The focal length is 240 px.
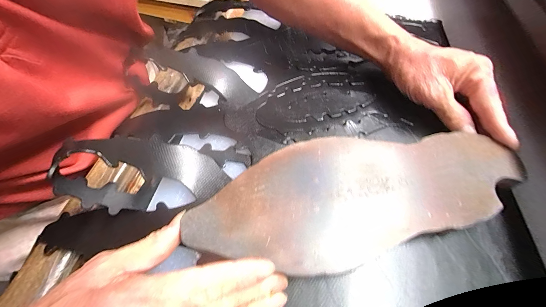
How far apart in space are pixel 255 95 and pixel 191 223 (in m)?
0.167

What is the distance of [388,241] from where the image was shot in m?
0.187

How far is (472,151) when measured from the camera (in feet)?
0.752

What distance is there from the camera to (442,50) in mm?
240

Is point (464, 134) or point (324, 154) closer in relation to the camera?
point (324, 154)

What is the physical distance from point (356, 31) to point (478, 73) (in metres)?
0.126

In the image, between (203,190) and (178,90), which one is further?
(178,90)

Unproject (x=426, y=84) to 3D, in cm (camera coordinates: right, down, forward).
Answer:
(15.5, -7.0, 24.3)

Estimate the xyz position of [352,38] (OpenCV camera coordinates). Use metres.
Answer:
(0.093, -0.134, 0.280)

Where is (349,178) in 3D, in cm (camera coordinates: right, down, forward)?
(6.6, 2.2, 20.7)

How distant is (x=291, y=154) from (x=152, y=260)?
0.134 metres

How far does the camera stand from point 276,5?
0.955ft

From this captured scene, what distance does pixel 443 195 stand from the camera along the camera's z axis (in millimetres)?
202

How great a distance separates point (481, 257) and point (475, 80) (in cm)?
16.2

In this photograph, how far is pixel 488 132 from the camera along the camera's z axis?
238 millimetres

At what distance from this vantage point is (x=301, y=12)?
0.284 metres

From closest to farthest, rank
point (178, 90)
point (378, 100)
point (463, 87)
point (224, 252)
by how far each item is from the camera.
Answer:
point (224, 252) → point (463, 87) → point (378, 100) → point (178, 90)

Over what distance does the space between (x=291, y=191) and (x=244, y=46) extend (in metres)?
0.239

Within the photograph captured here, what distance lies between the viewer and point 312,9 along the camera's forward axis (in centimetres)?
27.6

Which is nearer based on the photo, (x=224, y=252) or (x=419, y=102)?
(x=224, y=252)

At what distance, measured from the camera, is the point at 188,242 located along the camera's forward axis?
17.3 centimetres

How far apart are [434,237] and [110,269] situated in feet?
0.820

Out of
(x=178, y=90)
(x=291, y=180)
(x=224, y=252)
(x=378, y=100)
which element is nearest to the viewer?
(x=224, y=252)
